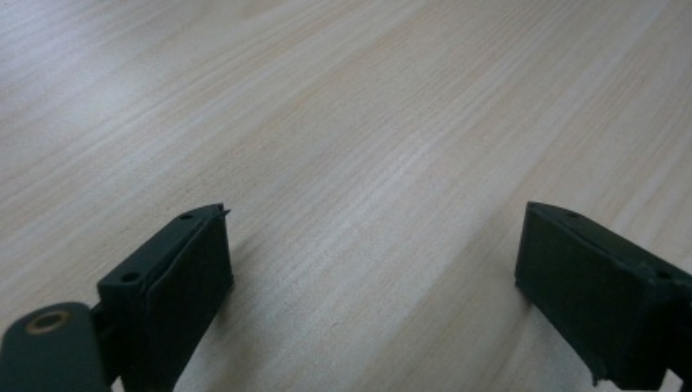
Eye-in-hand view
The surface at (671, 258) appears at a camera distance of 0.11m.
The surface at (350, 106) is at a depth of 0.13m.
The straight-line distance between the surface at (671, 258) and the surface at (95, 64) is 0.22m.
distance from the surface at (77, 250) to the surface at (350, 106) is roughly 0.10m
